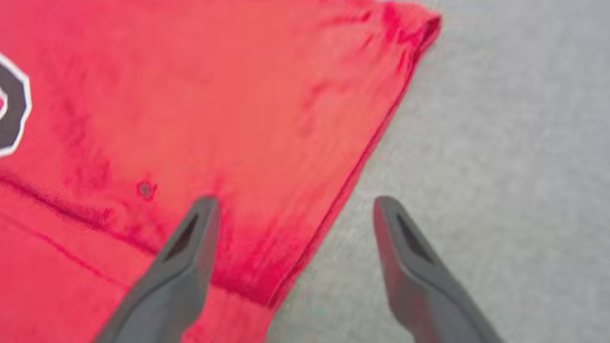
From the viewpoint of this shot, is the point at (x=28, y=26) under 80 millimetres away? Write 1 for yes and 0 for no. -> 0
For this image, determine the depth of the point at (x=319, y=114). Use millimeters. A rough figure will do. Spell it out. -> one hundred ninety-seven millimetres
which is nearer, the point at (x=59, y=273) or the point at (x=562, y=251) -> the point at (x=59, y=273)
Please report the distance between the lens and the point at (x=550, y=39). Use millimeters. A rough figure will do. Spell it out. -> two hundred twenty-six millimetres
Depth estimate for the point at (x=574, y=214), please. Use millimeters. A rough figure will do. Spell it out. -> one hundred ninety-five millimetres
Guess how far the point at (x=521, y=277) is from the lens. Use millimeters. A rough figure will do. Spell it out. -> one hundred eighty-four millimetres
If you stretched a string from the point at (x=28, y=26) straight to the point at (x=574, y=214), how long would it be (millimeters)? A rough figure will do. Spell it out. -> two hundred ninety-four millimetres
